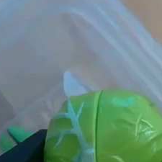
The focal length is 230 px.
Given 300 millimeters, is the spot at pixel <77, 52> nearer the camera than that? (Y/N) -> Y
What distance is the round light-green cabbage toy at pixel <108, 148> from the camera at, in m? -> 0.079
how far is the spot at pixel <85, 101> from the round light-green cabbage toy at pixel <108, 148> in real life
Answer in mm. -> 21
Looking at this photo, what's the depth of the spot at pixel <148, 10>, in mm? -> 162
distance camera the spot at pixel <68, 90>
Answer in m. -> 0.155
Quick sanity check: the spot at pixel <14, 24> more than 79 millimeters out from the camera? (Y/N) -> Y
